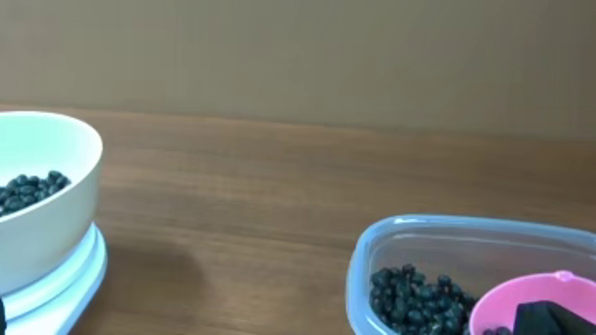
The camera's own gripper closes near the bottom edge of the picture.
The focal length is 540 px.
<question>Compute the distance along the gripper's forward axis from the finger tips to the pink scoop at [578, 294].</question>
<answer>14.4 centimeters.</answer>
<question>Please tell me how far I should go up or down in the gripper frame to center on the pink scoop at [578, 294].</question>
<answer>12.1 centimeters down.</answer>
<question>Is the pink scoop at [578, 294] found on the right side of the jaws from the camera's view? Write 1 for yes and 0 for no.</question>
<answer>1</answer>
